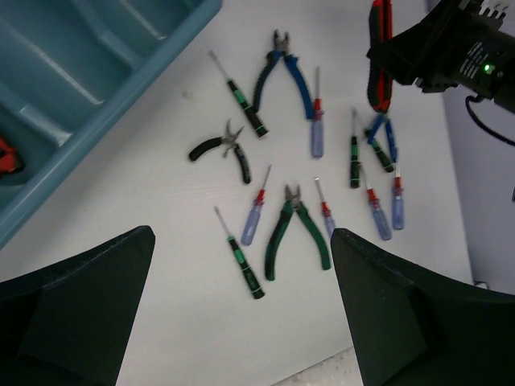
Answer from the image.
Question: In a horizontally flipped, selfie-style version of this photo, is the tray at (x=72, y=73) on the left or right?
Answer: Right

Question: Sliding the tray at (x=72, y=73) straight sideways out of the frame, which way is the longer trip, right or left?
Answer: Right

